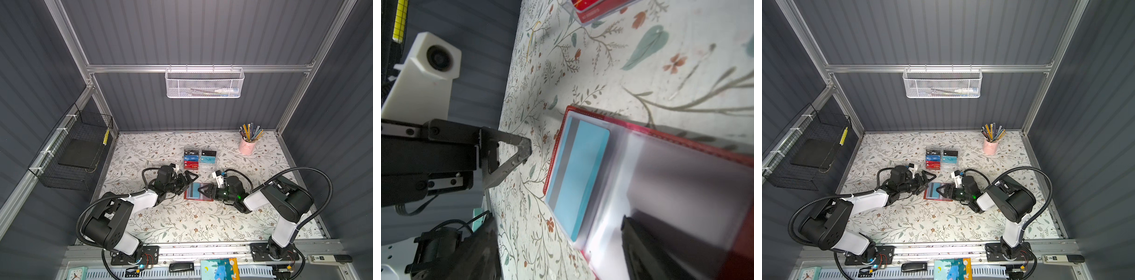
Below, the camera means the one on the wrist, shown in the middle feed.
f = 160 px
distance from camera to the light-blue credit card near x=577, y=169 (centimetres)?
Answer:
13.2 cm
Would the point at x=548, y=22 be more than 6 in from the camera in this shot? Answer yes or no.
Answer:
yes
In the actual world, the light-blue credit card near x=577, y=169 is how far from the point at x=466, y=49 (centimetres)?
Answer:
62.0 cm
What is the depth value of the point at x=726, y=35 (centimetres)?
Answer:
7.6 cm
